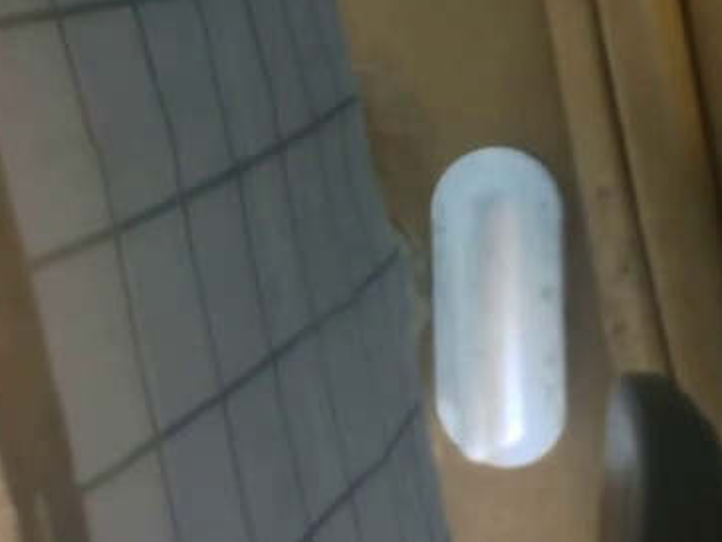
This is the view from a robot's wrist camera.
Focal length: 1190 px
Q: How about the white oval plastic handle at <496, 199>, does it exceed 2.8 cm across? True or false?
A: False.
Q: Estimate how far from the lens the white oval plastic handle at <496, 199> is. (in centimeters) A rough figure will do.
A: 15 cm.
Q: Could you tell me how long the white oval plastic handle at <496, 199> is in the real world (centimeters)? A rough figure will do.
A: 4 cm.
